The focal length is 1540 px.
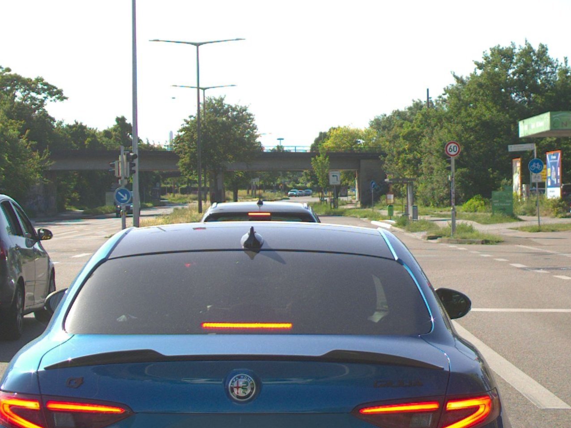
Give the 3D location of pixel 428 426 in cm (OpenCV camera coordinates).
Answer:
(43, 64, 466)

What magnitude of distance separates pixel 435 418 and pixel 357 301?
714 mm

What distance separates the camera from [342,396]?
460cm

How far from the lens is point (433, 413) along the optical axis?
4631 millimetres

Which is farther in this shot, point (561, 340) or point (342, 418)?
point (561, 340)

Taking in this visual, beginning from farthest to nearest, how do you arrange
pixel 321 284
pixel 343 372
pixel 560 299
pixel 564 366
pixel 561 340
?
pixel 560 299
pixel 561 340
pixel 564 366
pixel 321 284
pixel 343 372

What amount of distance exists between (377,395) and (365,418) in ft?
0.25

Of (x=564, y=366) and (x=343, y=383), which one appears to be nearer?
(x=343, y=383)

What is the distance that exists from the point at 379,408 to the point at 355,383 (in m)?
0.10

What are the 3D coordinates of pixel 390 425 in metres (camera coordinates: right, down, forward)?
(0.31, 0.63, 4.59)

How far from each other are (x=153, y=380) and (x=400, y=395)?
74cm

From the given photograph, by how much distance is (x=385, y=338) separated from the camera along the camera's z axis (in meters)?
4.77

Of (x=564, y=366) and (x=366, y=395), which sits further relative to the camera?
(x=564, y=366)

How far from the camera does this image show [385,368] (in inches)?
188

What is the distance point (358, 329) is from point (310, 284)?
0.30 metres

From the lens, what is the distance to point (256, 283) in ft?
16.4

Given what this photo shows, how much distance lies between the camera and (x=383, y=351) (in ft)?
16.2

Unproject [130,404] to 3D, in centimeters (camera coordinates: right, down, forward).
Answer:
(-46, 56, 458)

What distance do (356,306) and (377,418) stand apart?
0.68 metres

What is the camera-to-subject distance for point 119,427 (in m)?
4.58

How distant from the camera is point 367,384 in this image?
180 inches

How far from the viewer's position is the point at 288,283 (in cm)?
516

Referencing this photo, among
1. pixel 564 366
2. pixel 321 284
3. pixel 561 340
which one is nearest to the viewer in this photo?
pixel 321 284
